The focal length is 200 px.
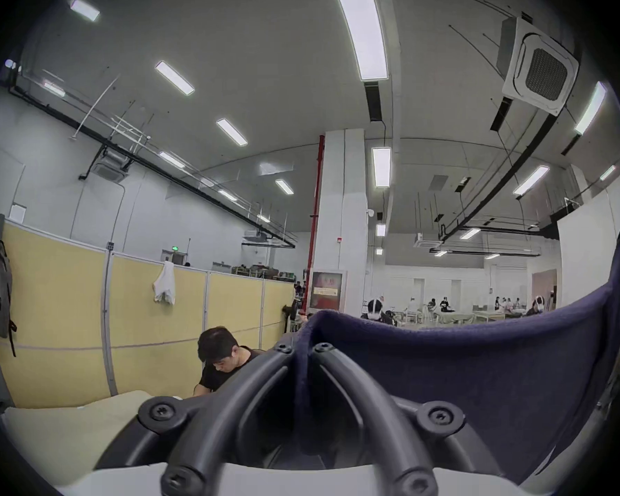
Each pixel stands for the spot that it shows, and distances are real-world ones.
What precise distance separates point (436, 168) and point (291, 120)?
4.651 meters

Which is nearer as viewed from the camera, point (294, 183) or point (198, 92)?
point (198, 92)

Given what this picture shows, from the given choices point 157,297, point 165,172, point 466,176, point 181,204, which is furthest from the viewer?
point 181,204

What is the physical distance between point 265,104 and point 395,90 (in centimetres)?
304.7

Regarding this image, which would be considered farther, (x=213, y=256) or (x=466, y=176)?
(x=213, y=256)

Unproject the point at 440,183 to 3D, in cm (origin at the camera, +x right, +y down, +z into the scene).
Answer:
(470.5, -234.8, 588.2)

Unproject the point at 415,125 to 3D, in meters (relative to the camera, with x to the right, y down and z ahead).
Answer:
(2.591, -2.974, 3.778)

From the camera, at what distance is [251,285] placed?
2.453m

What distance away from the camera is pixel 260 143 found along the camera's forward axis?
5.243 metres

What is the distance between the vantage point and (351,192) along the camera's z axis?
4132mm

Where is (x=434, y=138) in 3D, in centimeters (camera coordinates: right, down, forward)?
(325.5, -285.9, 397.8)

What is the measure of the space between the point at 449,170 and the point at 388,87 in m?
3.655

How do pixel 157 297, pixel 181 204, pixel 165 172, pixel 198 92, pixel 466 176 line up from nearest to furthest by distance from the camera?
pixel 157 297 < pixel 198 92 < pixel 165 172 < pixel 466 176 < pixel 181 204

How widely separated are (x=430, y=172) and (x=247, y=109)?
5746 mm

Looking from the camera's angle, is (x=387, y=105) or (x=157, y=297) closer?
(x=157, y=297)

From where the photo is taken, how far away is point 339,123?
4294 mm

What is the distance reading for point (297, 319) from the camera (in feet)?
10.174

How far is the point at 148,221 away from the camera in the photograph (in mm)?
6196

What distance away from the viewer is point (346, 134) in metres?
4.457

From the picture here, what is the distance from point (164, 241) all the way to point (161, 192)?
2.189m

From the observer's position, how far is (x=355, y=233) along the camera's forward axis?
3941 mm

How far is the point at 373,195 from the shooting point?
7441mm

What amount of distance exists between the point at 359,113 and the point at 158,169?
16.948 ft
